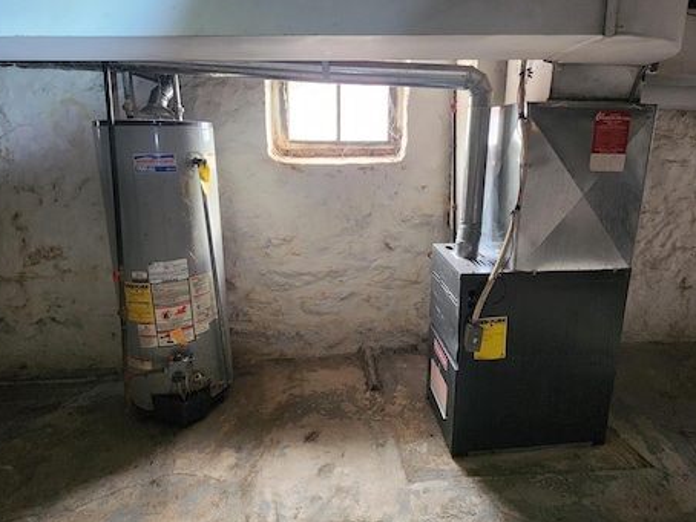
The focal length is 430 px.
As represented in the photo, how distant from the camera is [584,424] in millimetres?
1885

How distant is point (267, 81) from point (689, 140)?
8.24 ft

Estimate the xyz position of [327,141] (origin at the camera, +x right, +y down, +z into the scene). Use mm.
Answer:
(-114, -700, 2455)

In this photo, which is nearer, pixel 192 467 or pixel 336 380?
pixel 192 467

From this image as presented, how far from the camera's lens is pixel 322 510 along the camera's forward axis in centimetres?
167

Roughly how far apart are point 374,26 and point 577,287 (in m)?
1.28

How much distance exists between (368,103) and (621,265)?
5.03 feet

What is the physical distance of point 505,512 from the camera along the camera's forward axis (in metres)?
1.62

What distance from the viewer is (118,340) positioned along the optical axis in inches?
99.7

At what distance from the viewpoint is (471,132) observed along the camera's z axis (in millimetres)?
1707

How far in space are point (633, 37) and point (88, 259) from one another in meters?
2.58

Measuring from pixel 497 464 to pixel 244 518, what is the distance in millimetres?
1025

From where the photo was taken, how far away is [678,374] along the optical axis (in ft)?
8.07

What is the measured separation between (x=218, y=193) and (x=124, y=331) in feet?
2.53

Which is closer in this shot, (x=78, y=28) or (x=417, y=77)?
(x=78, y=28)

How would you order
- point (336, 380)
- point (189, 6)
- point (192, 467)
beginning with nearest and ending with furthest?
point (189, 6) → point (192, 467) → point (336, 380)

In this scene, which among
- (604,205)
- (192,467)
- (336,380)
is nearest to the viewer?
(604,205)

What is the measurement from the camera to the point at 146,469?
1893 mm

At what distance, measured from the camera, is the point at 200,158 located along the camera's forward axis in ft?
6.24

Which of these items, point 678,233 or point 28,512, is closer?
point 28,512

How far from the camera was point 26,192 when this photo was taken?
7.48 feet

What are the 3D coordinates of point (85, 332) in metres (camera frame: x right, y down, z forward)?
(-1.45, 0.39, 2.50)

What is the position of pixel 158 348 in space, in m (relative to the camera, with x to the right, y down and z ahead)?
(-0.85, 0.39, 2.02)
